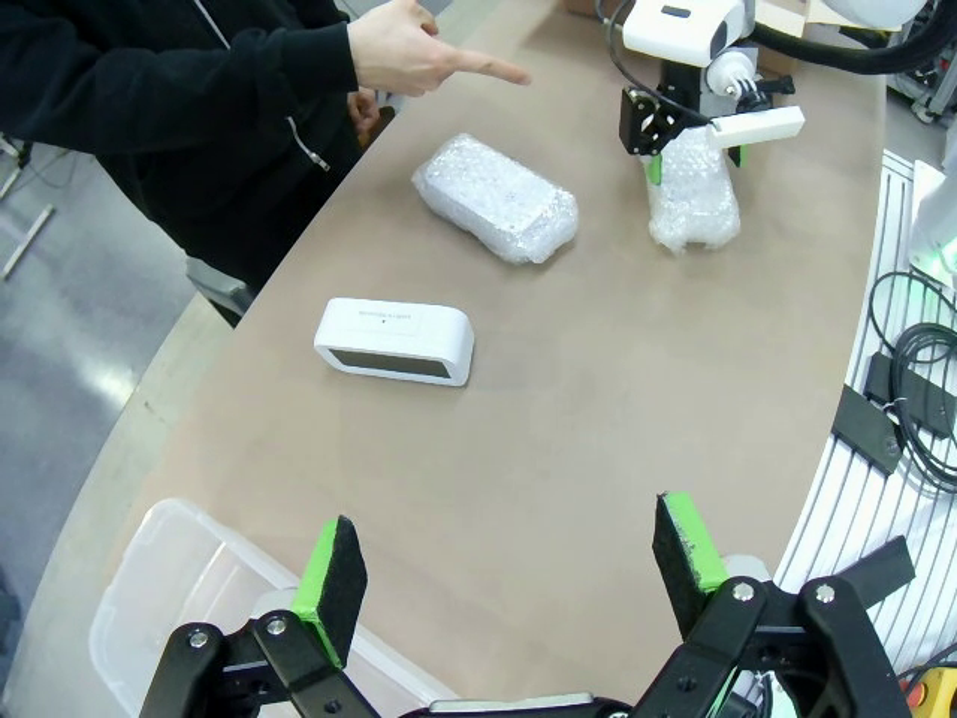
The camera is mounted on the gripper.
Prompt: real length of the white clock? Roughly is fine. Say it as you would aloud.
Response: Five inches

